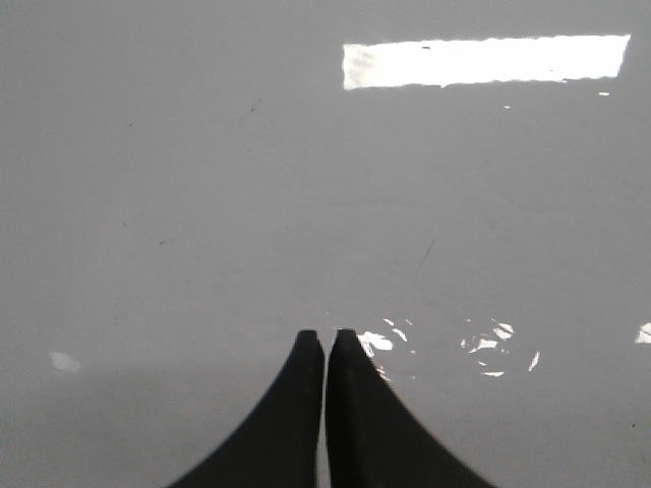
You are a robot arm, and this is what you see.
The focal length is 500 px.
Give the depth of the surface at x=328, y=269 relative to the camera. Approx. 0.222 meters
Camera distance of the surface at x=182, y=397? Approx. 0.209 meters
camera to the surface at x=197, y=117 distance pls Approx. 0.245 meters
How much distance separates the camera from the surface at x=516, y=452? Approx. 0.200 meters
